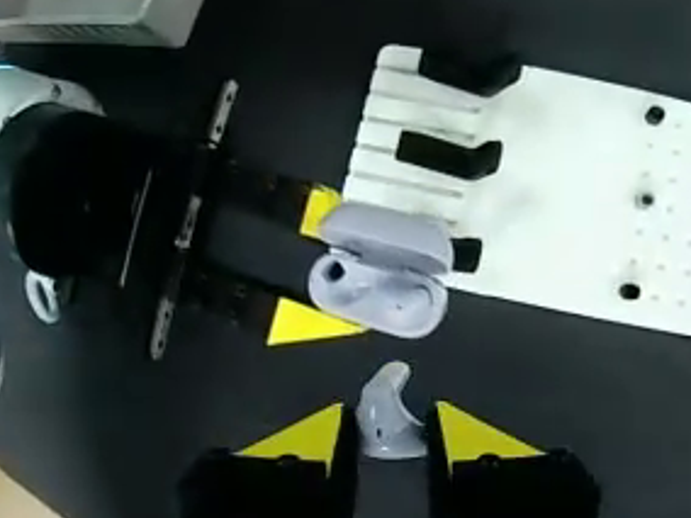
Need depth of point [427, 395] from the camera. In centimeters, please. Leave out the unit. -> 33.0
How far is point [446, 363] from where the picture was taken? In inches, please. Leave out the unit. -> 12.9
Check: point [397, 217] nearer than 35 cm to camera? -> yes
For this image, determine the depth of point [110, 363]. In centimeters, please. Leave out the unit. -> 40.4
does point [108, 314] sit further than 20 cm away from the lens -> yes
